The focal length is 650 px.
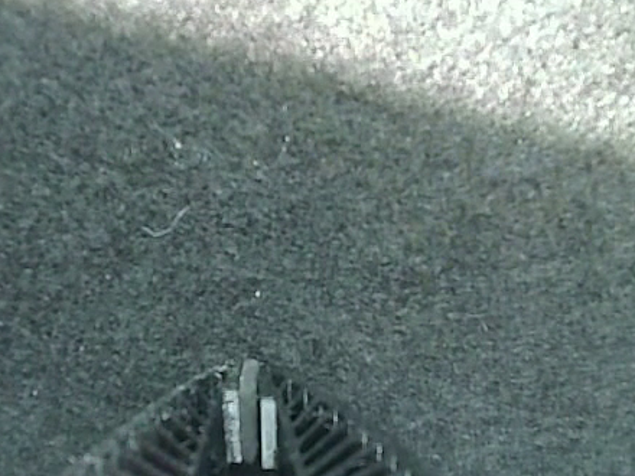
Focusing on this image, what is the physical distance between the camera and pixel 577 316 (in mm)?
124

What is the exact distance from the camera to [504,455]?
129 millimetres

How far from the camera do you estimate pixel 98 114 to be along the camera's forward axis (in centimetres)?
11.1

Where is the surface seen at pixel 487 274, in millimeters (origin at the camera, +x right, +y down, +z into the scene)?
(31, 7, 121)

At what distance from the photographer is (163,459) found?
0.10 metres

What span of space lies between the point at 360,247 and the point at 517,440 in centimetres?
5.0

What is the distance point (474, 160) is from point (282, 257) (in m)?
0.04

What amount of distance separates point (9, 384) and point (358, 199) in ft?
0.25

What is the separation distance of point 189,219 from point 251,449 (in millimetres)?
43

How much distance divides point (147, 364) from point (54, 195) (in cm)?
3.6

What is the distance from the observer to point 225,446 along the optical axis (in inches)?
4.41

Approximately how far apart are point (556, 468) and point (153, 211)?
9.2cm

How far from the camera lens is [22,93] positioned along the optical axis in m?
0.11

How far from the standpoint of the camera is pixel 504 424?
0.13m

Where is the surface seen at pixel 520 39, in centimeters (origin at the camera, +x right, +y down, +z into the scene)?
(3.3, -3.2, 11.0)

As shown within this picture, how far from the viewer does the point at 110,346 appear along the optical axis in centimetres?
12.1

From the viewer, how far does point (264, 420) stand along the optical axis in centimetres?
11.4

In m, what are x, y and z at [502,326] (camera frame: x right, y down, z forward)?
(0.034, 0.017, 0.124)
